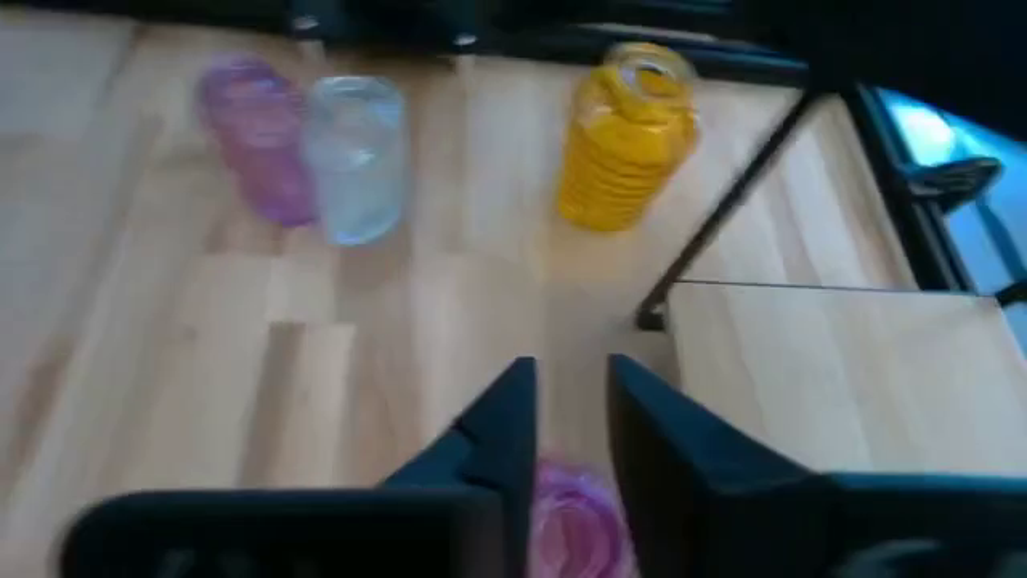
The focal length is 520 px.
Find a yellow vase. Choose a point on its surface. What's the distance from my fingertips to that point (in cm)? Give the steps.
Where the fingertips would meet: pixel (575, 378), depth ≈ 10.9 cm
Yellow vase: pixel (633, 130), depth ≈ 26.2 cm
Forward = object depth - fingertip depth = 26.2 - 10.9 = 15.3 cm
Right of the fingertips ≈ 4.4 cm
Down from the fingertips ≈ -9.8 cm
Total distance = √(forward² + right² + down²) = √(15.3² + 4.4² + (-9.8)²) = 18.7 cm
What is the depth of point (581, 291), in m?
0.312
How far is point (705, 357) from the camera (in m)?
0.251
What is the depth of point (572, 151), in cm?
29.0
